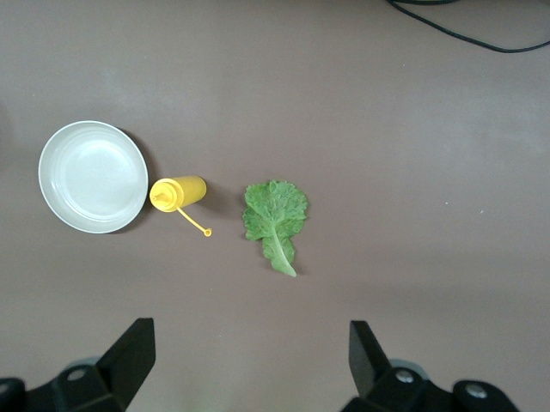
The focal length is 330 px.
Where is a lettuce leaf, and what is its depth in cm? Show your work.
Location: (275, 215)
Edges: (268, 259), (278, 181)
Span in the image = √((278 - 268)² + (259 - 181)²) = 79 px
True span ≈ 14.1 cm
Distance from the camera = focal length × true span / span in the image = 330 × 14.1 / 79 = 58.9 cm
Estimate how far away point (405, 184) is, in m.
0.589
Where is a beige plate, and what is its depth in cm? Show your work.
Location: (93, 176)
Edges: (52, 136), (134, 218)
Span in the image = √((134 - 52)² + (218 - 136)²) = 116 px
True span ≈ 20.0 cm
Distance from the camera = focal length × true span / span in the image = 330 × 20.0 / 116 = 56.9 cm
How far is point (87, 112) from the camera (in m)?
0.592
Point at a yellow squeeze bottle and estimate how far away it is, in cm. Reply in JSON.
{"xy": [178, 193], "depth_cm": 47.6}
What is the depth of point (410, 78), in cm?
56.1
